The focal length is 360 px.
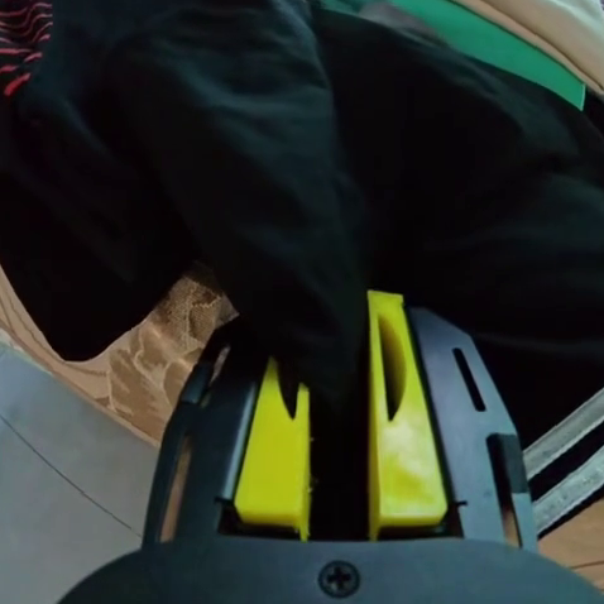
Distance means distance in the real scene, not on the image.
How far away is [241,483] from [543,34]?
0.294m

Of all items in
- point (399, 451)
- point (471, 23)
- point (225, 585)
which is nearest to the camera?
point (225, 585)

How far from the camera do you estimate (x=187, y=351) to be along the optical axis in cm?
17.7

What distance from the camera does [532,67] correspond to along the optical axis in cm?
17.5

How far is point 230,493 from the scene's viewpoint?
0.064 meters

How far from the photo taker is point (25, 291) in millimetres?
122

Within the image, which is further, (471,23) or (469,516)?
(471,23)

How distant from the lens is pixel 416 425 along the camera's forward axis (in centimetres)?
7.4

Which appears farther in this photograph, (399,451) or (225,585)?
(399,451)

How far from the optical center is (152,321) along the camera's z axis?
7.07 inches

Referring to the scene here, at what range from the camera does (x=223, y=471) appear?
0.222 ft

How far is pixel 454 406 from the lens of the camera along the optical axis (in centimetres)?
7.7

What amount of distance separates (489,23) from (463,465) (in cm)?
26.5

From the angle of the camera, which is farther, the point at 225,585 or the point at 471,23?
the point at 471,23

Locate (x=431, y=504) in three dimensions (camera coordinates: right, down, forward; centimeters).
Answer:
(2.4, 4.0, 6.0)

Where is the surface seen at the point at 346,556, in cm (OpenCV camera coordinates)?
(0.6, 4.0, 4.8)

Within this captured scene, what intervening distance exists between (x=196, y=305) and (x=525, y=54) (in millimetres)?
259

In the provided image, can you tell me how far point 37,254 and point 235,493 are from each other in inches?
4.61

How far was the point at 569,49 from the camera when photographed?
0.530ft

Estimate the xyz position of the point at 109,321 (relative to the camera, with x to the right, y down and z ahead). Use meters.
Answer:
(-0.086, 0.009, 0.148)

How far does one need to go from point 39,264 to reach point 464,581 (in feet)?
0.525

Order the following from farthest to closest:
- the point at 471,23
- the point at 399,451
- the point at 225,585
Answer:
the point at 471,23 > the point at 399,451 > the point at 225,585
